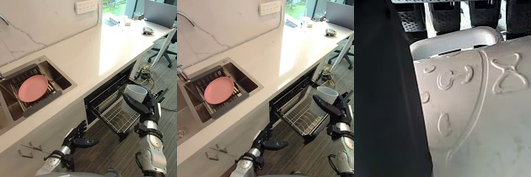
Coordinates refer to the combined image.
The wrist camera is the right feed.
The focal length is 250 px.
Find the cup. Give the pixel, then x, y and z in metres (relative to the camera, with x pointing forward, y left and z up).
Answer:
(530, 126), at (0.075, -0.027, -0.011)

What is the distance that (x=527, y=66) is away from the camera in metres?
0.081

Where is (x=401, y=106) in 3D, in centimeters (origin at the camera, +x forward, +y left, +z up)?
(5.7, 0.9, -0.4)

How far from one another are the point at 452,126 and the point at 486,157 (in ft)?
0.045

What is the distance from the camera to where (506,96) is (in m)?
0.079

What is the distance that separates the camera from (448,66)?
0.094 metres

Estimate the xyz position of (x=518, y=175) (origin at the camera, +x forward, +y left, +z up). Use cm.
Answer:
(7.5, -2.3, -2.6)

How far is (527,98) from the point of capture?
7.7cm

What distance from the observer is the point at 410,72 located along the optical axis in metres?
0.061

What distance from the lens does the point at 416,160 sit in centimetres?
6.3

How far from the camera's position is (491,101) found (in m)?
0.080

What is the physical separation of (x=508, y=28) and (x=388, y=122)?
0.090 m

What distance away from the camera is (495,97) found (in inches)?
3.15

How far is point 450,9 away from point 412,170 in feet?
0.259
